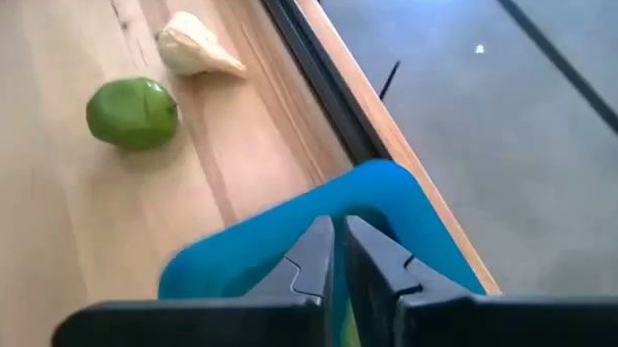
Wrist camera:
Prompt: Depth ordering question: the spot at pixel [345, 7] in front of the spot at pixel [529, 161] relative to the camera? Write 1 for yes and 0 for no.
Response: 0

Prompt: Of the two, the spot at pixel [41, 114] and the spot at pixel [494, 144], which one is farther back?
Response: the spot at pixel [494, 144]

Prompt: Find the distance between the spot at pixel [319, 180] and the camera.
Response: 224 millimeters

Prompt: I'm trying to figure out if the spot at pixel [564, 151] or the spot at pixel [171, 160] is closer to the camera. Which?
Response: the spot at pixel [171, 160]

